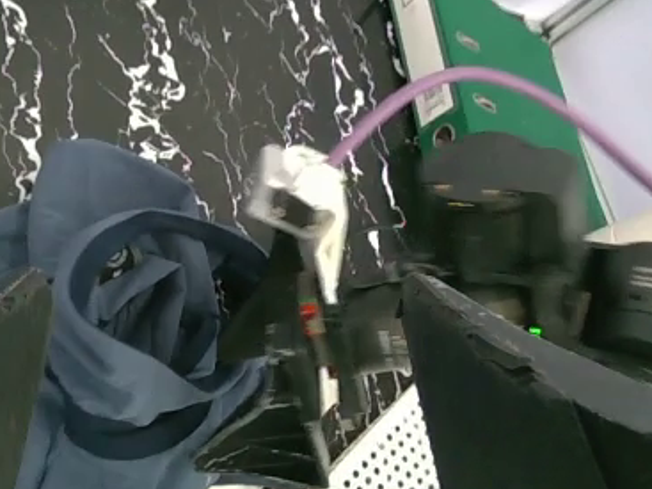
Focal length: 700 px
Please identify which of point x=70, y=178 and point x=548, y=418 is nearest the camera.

point x=548, y=418

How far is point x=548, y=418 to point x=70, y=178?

0.441 metres

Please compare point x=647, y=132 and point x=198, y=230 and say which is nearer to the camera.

point x=198, y=230

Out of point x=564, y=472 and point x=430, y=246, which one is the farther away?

point x=430, y=246

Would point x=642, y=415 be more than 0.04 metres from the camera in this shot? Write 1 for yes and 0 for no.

1

